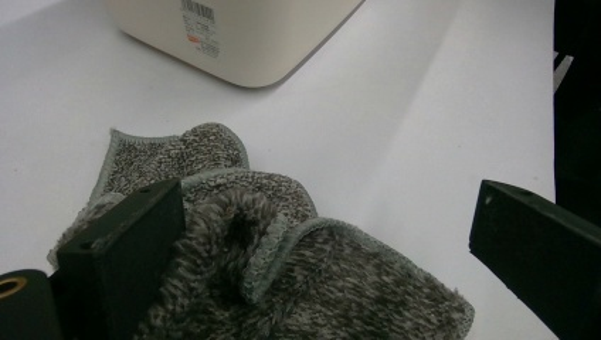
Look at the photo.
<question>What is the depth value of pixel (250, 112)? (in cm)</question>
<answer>22.3</answer>
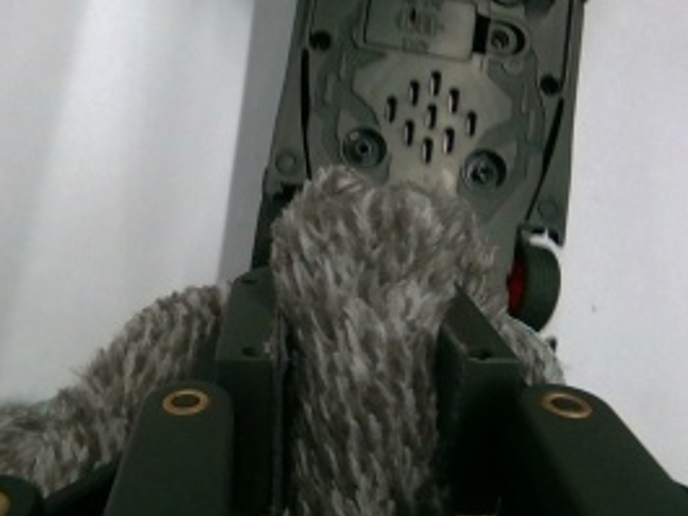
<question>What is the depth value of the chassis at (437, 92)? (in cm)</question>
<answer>13.6</answer>
